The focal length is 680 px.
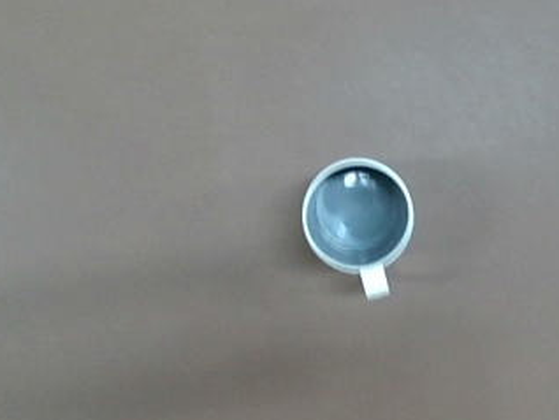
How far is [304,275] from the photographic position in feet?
1.983

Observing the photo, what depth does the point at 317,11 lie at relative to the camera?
0.587 m

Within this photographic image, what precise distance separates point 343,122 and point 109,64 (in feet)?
0.675

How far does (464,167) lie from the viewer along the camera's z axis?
58.0 cm

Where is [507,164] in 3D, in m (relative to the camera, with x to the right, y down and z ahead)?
(0.196, -0.039, 0.575)

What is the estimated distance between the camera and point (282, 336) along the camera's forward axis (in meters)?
0.611

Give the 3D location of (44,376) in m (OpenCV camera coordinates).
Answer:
(-0.217, 0.156, 0.641)

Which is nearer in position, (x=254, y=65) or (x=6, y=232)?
(x=254, y=65)

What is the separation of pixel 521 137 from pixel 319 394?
0.949 feet

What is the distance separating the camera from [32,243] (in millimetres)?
633

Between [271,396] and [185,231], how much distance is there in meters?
0.169

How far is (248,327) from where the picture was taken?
61.4 centimetres

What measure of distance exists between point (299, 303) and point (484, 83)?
24.8 cm

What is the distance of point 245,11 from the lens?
595 millimetres

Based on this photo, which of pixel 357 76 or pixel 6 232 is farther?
pixel 6 232

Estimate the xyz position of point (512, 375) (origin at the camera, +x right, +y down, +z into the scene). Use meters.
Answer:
(0.210, 0.149, 0.586)

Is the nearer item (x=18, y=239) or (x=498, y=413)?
(x=498, y=413)

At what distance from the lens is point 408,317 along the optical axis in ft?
1.951

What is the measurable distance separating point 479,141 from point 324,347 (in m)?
0.226

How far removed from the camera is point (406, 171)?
587 millimetres

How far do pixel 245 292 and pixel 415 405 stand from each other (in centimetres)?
18.6
